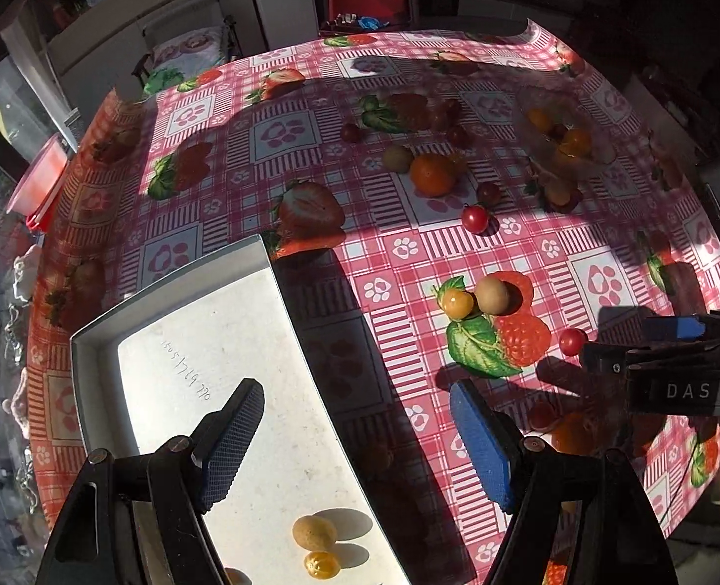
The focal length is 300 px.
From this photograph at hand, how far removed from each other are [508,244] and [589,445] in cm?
17.0

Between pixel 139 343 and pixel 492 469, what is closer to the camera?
pixel 492 469

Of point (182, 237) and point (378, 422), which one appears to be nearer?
point (378, 422)

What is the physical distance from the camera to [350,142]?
273 mm

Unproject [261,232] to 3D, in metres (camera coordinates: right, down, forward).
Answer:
(-0.082, -0.050, 0.244)

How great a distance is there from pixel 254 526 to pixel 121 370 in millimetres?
170

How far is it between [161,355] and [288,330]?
0.11 metres

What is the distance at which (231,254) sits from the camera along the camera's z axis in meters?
0.20

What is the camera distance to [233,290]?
0.22m

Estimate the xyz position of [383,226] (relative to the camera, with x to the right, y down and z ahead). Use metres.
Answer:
(0.019, -0.053, 0.240)

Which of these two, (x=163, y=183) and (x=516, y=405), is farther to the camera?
(x=163, y=183)

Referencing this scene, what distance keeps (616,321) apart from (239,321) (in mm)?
319

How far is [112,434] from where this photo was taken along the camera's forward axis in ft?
0.58

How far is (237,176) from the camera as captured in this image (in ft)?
0.89

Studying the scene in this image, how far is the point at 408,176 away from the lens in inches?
10.16

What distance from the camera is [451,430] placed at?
183mm

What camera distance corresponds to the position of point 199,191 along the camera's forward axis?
0.27 m

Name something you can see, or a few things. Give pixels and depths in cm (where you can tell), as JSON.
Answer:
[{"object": "tan fruit", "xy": [314, 533], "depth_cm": 14.0}, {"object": "white tray", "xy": [195, 360], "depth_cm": 20.2}, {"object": "yellow fruit", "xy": [322, 565]}]
